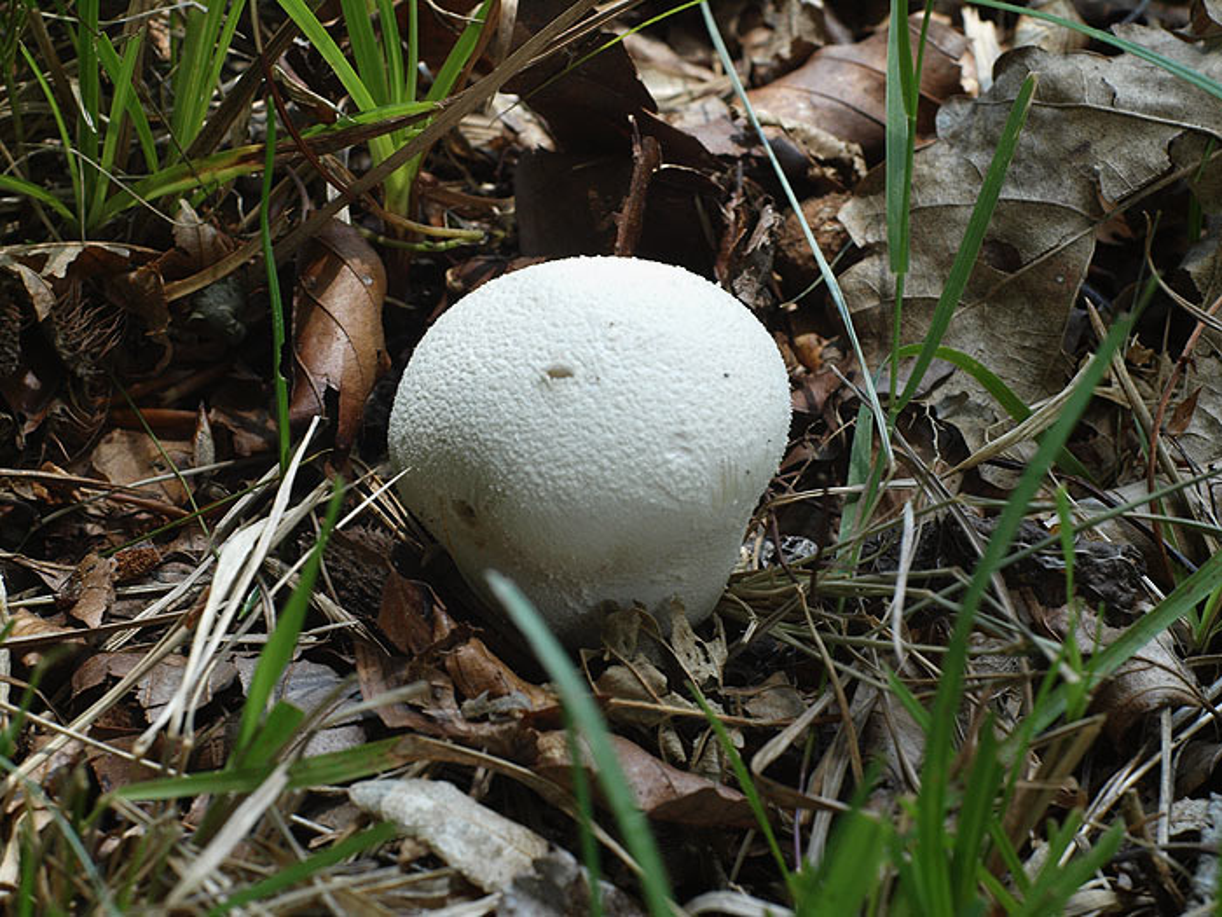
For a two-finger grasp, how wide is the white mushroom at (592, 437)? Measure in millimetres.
About 55 mm.
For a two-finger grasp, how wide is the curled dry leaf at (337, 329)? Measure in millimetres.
About 15 mm.
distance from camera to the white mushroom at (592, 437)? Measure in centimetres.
About 21.1 cm.
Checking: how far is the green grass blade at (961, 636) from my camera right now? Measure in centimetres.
About 17.8 cm.
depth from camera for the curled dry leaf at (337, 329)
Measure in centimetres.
About 26.2 cm.
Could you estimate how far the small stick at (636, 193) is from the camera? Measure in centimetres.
About 27.8 cm.
